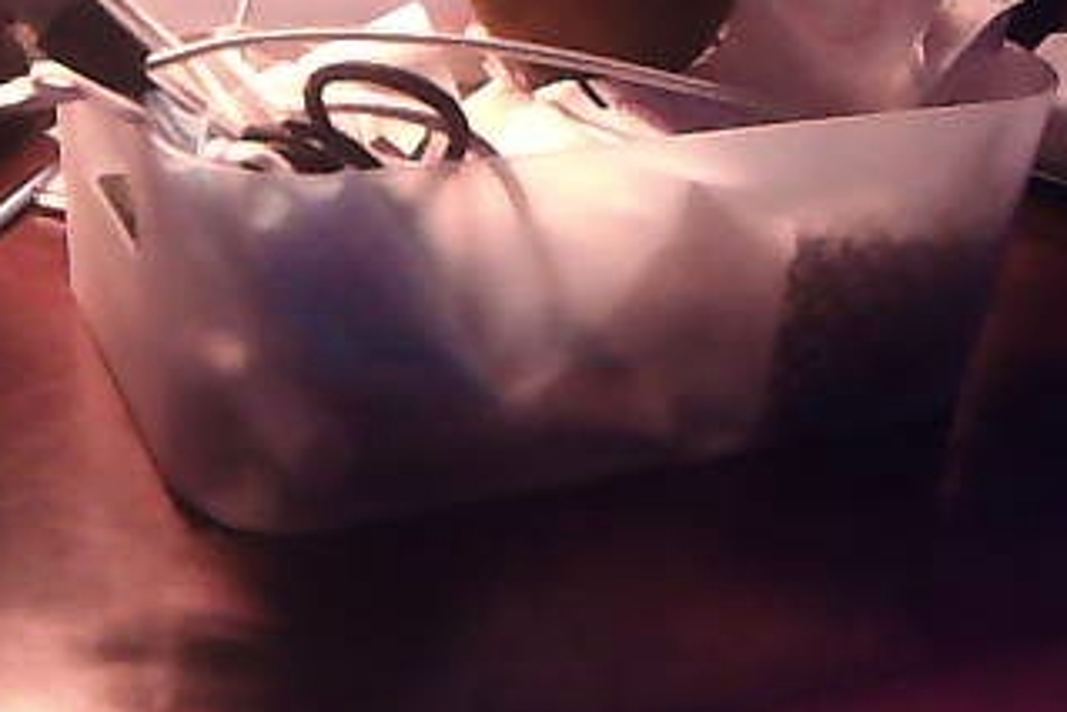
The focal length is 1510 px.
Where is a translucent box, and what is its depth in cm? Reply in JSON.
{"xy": [342, 345], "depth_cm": 31.0}
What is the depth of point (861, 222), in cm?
34.6
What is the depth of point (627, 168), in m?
0.31
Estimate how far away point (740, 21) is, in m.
0.38
